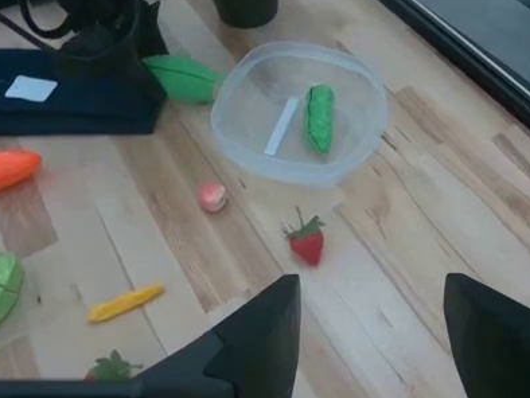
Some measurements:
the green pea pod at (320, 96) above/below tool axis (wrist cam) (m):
up: 0.009
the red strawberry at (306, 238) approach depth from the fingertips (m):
0.272
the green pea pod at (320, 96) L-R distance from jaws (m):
left: 0.024
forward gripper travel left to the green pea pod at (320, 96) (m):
0.399
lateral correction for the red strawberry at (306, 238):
left
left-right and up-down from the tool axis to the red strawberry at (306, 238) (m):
left: 0.035, down: 0.106
